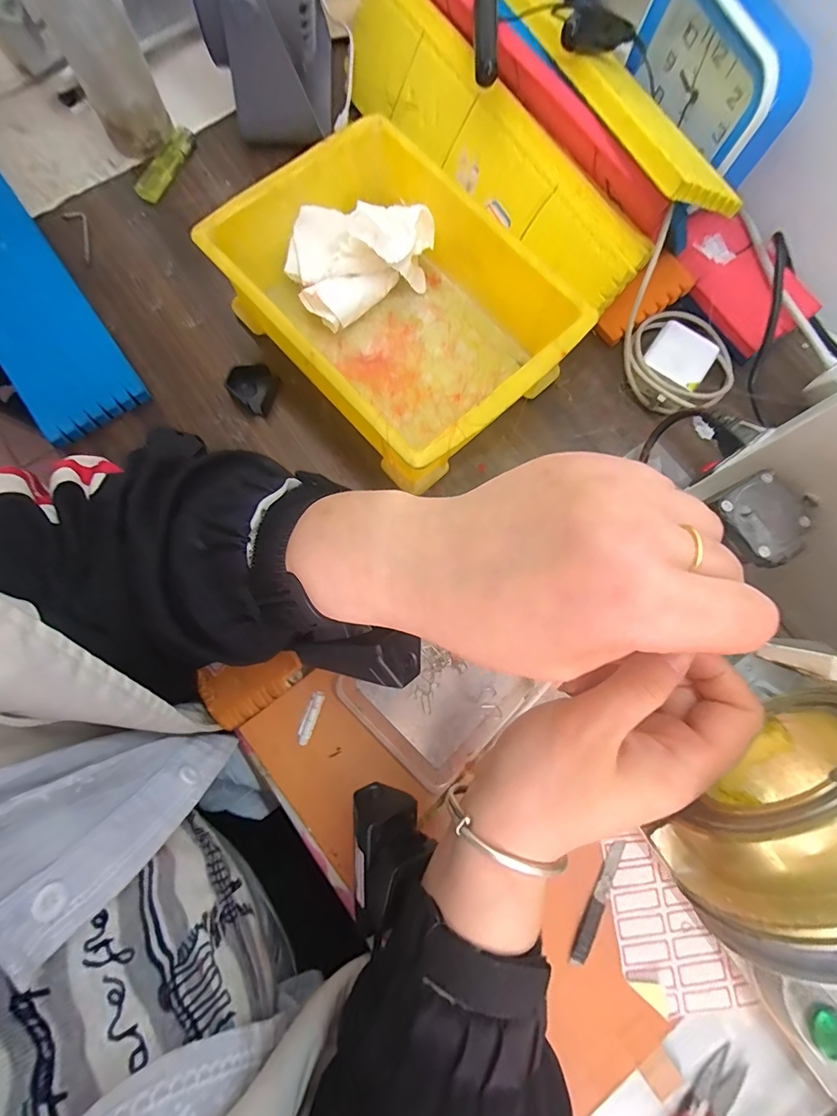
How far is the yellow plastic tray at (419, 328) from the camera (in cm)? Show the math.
Edges: (279, 168), (508, 410)
Real size across the view ≈ 25.8 cm
Size in pixels = √((508 - 279)² + (410 - 168)²) = 333 px
Focal length ≈ 460 px
Distance from the camera = focal length × real size / size in pixels = 460 × 25.8 / 333 = 35.6 cm
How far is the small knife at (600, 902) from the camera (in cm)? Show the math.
Edges: (618, 841), (575, 964)
Real size across the view ≈ 8.7 cm
Size in pixels = √((618 - 575)² + (964 - 841)²) = 130 px
Distance from the camera = focal length × real size / size in pixels = 460 × 8.7 / 130 = 30.8 cm
